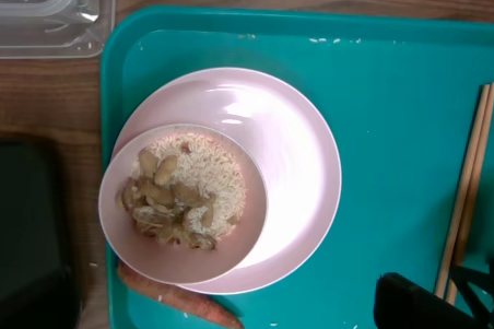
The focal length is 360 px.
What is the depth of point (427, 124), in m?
0.313
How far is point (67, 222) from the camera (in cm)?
29.8
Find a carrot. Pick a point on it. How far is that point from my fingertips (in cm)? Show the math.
Where the fingertips would meet: at (225, 286), depth ≈ 9.5 cm
Carrot: at (189, 302), depth ≈ 29.7 cm
Forward = object depth - fingertip depth = 29.7 - 9.5 = 20.2 cm
Right of the fingertips ≈ -3.2 cm
Down from the fingertips ≈ 8.5 cm
Distance = √(forward² + right² + down²) = √(20.2² + (-3.2)² + 8.5²) = 22.1 cm
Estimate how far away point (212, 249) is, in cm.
28.5
